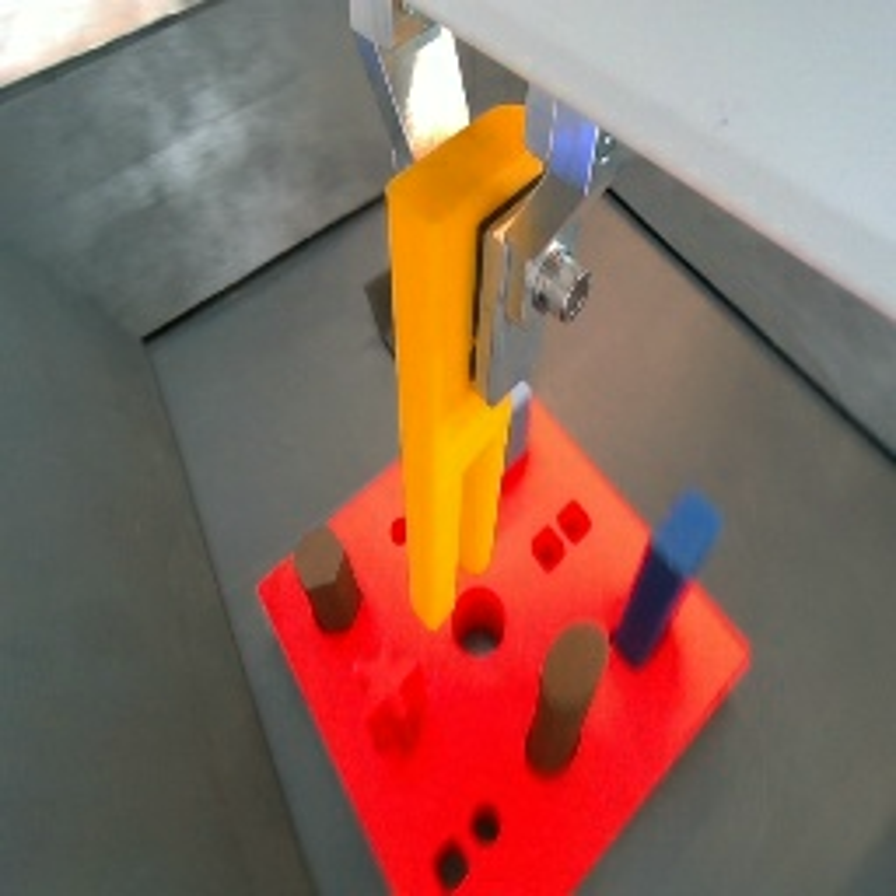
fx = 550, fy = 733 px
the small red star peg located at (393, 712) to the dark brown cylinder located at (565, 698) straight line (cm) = 10
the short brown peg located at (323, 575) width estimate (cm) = 3
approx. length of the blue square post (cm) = 10
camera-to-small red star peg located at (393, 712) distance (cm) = 29
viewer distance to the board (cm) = 32
